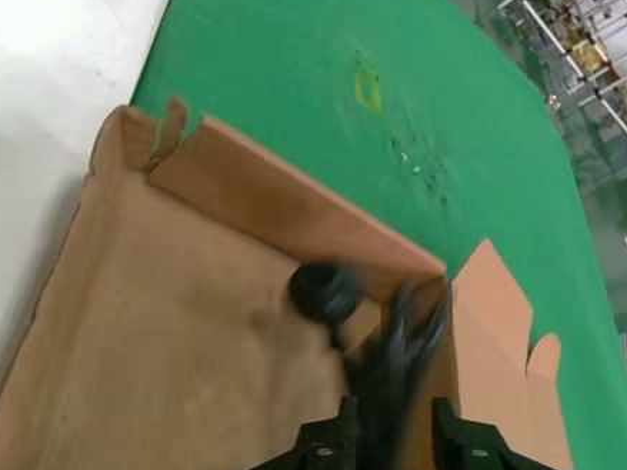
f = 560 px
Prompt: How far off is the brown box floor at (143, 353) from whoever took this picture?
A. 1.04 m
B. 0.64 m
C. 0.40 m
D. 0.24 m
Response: D

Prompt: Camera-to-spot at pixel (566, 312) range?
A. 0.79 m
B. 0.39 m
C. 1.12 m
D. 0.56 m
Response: D

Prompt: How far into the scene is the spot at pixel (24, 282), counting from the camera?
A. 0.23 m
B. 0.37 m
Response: A

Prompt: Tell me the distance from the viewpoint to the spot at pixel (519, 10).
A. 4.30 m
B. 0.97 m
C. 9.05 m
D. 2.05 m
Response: A

